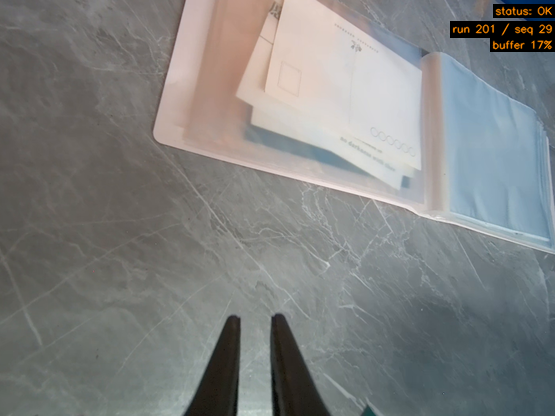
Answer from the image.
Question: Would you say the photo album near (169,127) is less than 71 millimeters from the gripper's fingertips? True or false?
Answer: False.

